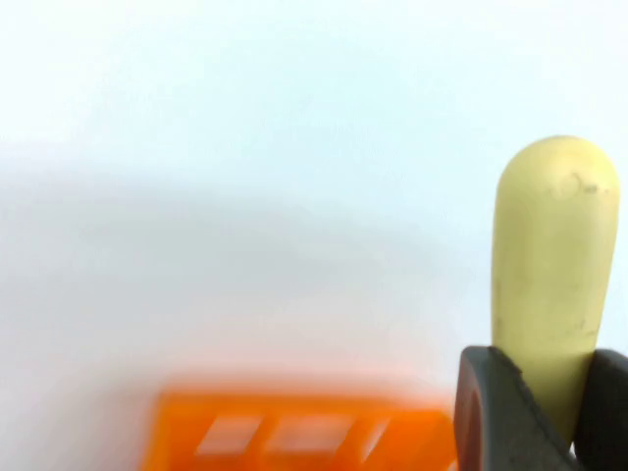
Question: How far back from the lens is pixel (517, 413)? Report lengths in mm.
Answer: 86

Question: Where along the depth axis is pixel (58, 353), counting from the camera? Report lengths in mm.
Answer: 324

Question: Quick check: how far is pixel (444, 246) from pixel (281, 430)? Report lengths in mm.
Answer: 152

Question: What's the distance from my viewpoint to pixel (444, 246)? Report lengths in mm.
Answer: 361

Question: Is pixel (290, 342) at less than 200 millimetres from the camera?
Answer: No

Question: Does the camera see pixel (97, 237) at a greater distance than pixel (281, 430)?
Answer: No

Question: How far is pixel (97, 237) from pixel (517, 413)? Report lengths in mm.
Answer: 256

